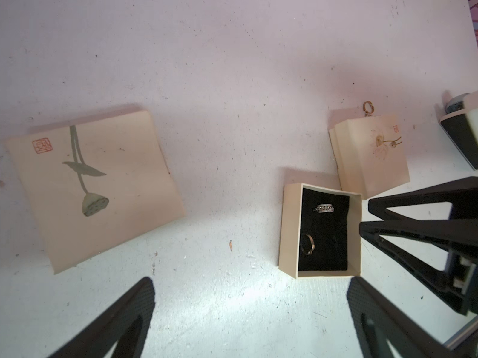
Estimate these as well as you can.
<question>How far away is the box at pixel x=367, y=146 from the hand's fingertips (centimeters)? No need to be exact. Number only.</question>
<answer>21</answer>
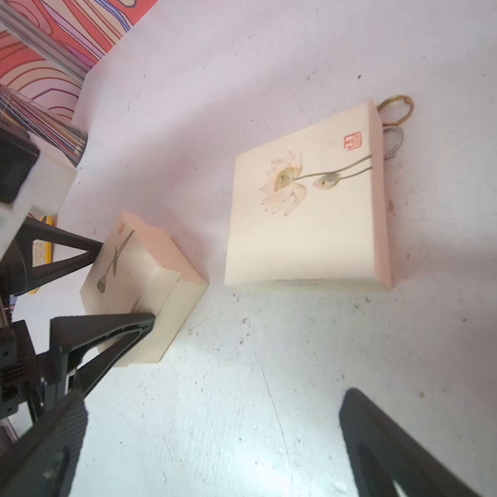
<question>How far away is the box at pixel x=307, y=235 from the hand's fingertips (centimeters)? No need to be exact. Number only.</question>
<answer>10</answer>
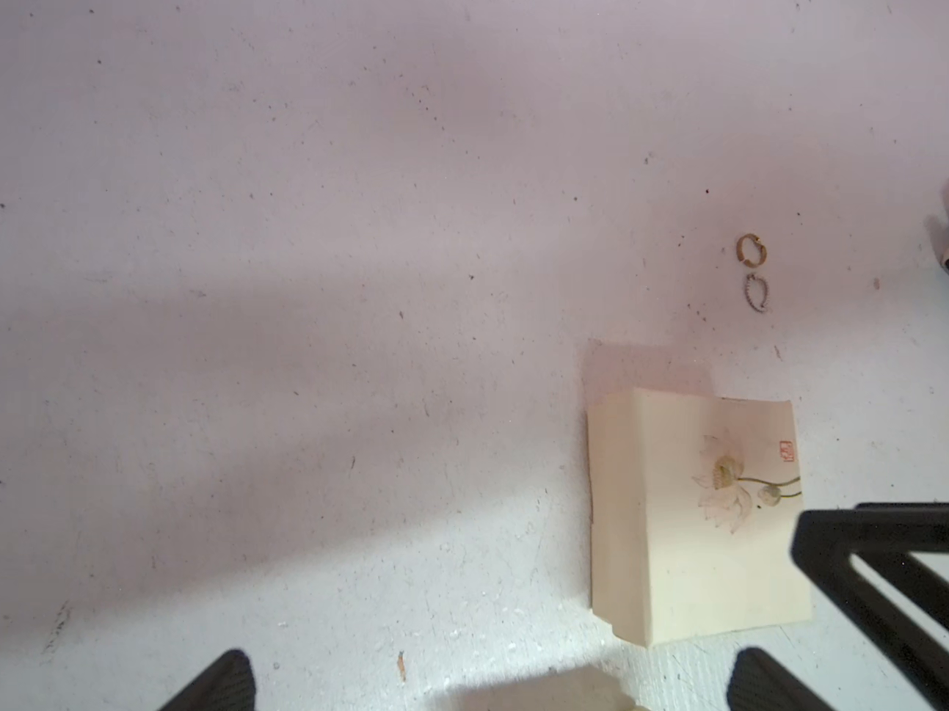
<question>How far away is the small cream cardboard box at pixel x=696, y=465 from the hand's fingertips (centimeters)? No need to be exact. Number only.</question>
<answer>13</answer>
